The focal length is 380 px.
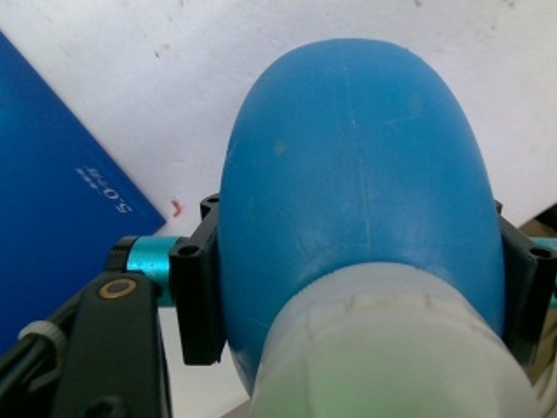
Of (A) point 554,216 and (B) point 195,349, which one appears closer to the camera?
(B) point 195,349

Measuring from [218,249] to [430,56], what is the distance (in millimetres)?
187

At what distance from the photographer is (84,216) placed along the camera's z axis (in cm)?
20.1

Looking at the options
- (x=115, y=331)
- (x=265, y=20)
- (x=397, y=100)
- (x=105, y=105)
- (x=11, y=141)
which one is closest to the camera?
(x=115, y=331)

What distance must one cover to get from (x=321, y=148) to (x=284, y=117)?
13 millimetres

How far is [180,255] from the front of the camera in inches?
3.38

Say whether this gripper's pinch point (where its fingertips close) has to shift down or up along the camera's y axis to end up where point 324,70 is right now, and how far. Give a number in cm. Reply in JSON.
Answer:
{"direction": "up", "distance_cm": 4.1}

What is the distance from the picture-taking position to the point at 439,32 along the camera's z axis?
20.8 cm

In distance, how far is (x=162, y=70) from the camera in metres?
0.228

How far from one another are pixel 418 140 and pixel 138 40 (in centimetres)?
19.8

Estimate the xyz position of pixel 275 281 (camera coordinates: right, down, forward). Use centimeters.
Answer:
(0.0, 1.5, 7.8)

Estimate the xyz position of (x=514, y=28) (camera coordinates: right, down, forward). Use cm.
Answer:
(13.5, -10.4, 20.4)

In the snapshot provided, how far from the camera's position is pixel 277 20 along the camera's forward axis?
0.702 ft

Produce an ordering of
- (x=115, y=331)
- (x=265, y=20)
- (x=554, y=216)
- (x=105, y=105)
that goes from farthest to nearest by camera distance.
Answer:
(x=554, y=216) > (x=105, y=105) > (x=265, y=20) > (x=115, y=331)

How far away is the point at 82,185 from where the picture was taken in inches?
8.14

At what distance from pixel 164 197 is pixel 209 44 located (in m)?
0.098

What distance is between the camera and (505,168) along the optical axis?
0.226 metres

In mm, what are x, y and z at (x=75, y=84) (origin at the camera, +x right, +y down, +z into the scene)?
(-119, -74, 235)

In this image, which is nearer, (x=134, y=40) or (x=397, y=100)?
(x=397, y=100)

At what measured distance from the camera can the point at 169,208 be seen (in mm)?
253

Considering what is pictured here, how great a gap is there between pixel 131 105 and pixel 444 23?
0.622 feet

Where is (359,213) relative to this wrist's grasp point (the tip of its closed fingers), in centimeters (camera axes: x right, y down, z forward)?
(-0.4, -0.7, -3.6)

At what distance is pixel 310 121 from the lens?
0.278 feet

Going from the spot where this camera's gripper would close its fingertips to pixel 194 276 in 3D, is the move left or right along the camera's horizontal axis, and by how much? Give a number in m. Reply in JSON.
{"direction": "left", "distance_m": 0.038}

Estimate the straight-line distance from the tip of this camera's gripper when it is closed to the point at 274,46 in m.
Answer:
0.148

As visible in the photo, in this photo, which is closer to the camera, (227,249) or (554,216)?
(227,249)

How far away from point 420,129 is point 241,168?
0.042 metres
